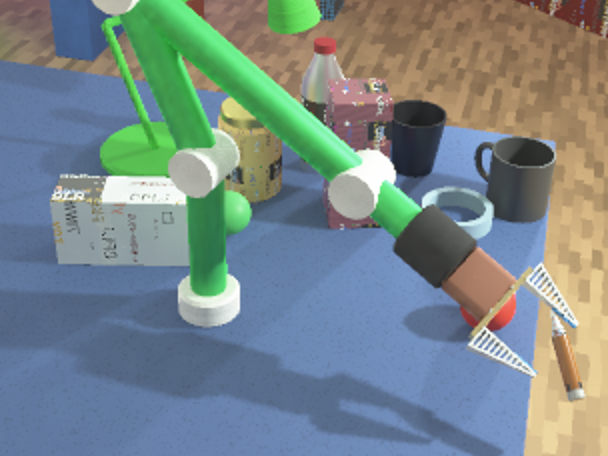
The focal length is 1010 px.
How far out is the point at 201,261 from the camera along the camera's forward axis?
1.127m

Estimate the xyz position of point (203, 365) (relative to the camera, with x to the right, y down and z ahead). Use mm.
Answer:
(-109, 149, 1112)

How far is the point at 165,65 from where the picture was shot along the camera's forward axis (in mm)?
1016

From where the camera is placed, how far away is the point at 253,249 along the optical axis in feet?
4.243

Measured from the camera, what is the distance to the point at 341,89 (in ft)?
4.142

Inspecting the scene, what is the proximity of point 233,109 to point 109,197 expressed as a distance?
0.215 metres

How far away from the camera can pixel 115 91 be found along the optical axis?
164.8 centimetres

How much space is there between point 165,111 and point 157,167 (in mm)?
387

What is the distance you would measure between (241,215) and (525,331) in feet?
1.257

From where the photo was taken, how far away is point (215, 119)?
157.8cm

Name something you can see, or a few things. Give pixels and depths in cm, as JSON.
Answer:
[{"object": "jar", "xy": [255, 155], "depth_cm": 133.3}, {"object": "mug", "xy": [519, 185], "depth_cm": 132.1}, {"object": "box", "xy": [121, 221], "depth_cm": 122.2}, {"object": "cup", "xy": [417, 141], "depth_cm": 140.2}]

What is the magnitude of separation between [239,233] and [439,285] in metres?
0.377

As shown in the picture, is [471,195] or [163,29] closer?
[163,29]

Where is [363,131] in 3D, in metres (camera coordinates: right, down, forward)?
(0.073, -0.121, 1.252)

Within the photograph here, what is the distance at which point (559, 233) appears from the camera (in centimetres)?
287.7

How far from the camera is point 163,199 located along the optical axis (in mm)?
1216
